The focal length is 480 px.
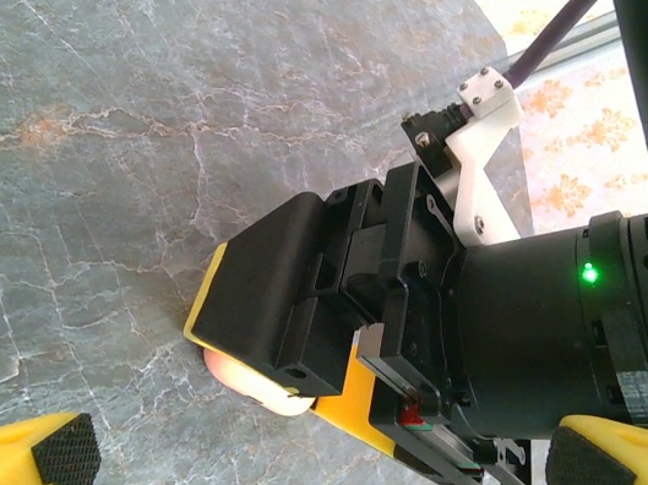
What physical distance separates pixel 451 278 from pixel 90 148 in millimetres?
129

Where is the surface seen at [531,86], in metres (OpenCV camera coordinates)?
(0.295, -0.222, 0.695)

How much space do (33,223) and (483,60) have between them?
53.9 centimetres

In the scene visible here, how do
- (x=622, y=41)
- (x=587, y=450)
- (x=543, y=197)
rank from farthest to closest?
1. (x=543, y=197)
2. (x=622, y=41)
3. (x=587, y=450)

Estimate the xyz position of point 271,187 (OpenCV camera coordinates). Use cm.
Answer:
(-2.6, -2.6, 23.6)

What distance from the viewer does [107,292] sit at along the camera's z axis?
0.161 meters

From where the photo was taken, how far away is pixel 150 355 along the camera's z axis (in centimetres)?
16.8

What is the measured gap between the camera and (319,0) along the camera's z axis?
12.05 inches

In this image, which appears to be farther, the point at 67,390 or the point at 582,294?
the point at 67,390

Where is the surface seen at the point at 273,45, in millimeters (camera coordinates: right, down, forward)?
(-27, -105, 260)

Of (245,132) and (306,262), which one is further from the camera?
(245,132)

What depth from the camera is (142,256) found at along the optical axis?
0.571 feet

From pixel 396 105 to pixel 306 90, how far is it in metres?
0.107

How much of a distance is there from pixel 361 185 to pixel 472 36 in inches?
18.82

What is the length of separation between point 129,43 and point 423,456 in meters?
0.183

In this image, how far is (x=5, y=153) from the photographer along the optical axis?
14.5 cm

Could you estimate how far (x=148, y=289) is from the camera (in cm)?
17.4

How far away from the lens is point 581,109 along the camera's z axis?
0.647 m

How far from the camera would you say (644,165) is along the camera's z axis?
0.589 m

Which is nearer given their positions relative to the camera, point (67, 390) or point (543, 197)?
point (67, 390)

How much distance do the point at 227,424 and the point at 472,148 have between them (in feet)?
0.461

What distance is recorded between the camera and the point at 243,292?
0.479 feet

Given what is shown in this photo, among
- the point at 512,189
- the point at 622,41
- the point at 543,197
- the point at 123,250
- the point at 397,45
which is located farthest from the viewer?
the point at 543,197
